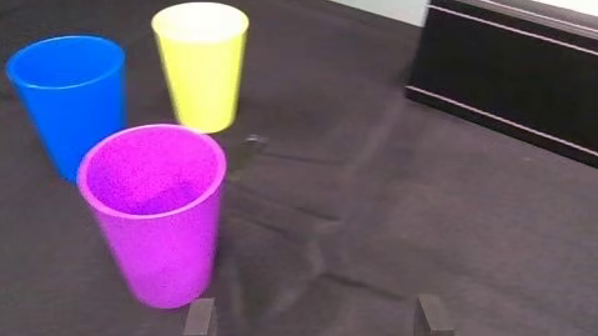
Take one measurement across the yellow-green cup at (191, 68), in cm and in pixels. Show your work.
True size ≈ 5.6 cm
Edge pixels: (162, 68), (242, 68)
Size in the image = 242 - 162 = 80 px
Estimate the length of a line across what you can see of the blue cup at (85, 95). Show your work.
True size ≈ 6.0 cm
Edge pixels: (33, 123), (123, 75)
Size in the image = sqrt((123 - 33)^2 + (123 - 75)^2) = 102 px
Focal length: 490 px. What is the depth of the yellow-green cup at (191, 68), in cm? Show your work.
Distance from the camera = focal length * true size / size in the image = 490 * 5.6 / 80 = 34.3 cm
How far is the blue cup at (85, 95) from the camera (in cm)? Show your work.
Distance from the camera = focal length * true size / size in the image = 490 * 6.0 / 102 = 28.8 cm
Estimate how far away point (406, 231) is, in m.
0.311
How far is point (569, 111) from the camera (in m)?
0.358
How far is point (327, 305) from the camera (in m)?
0.266
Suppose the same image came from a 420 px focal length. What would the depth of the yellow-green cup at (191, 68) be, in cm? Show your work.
Distance from the camera = focal length * true size / size in the image = 420 * 5.6 / 80 = 29.4 cm
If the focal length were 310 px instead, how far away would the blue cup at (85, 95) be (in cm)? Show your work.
Distance from the camera = focal length * true size / size in the image = 310 * 6.0 / 102 = 18.2 cm
